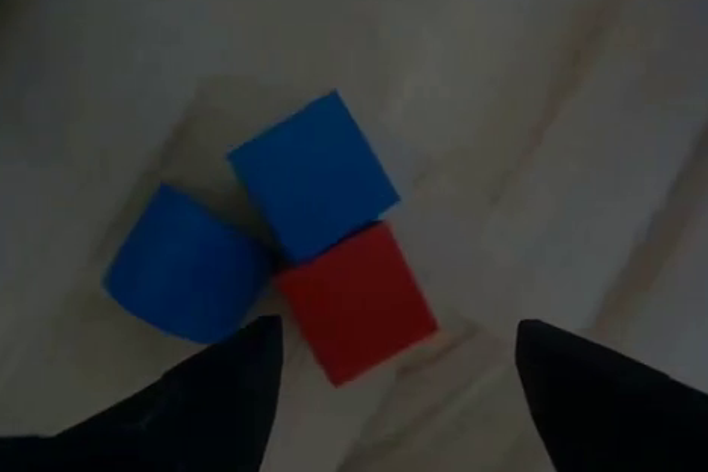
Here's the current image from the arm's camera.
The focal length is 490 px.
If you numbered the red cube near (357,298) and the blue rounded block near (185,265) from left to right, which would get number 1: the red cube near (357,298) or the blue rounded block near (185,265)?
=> the blue rounded block
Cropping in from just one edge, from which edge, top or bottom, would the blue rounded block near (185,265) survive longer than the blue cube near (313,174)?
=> top
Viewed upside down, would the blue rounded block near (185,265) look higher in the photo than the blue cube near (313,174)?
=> yes
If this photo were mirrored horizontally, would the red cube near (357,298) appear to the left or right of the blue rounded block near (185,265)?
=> left
